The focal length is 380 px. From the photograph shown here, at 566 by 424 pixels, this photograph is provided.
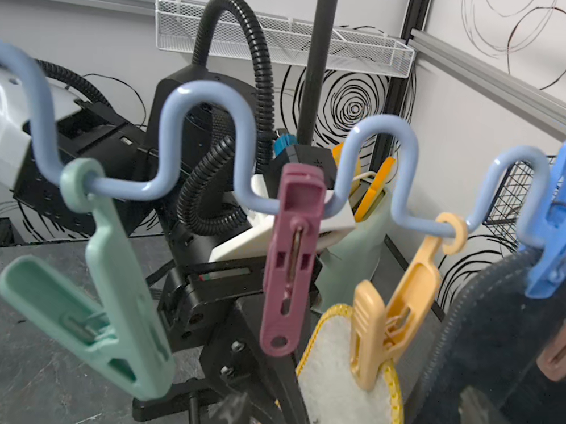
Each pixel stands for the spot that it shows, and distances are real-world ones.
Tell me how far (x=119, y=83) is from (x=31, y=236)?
32.0cm

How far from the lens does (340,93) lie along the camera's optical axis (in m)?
0.81

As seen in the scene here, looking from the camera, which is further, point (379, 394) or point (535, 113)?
point (535, 113)

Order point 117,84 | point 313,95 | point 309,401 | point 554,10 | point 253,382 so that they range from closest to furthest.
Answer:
point 309,401 → point 253,382 → point 313,95 → point 554,10 → point 117,84

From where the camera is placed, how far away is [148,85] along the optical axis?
2.350ft

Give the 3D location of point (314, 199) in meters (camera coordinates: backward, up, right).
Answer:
(-0.125, 0.004, 0.011)

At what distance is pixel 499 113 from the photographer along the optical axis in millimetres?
577

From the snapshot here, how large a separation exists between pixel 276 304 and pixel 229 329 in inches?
3.74

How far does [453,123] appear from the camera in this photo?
685 mm

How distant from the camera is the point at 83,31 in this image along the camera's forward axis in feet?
2.13

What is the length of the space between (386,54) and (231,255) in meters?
0.60

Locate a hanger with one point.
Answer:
(204,87)

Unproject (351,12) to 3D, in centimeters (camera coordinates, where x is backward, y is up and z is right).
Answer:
(-72.0, 36.9, 13.7)

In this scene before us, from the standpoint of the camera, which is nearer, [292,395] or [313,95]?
[292,395]

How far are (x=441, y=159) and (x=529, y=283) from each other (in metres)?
0.65

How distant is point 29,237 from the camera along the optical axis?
2.644 ft

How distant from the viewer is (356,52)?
693 millimetres

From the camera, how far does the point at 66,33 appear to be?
2.122 feet
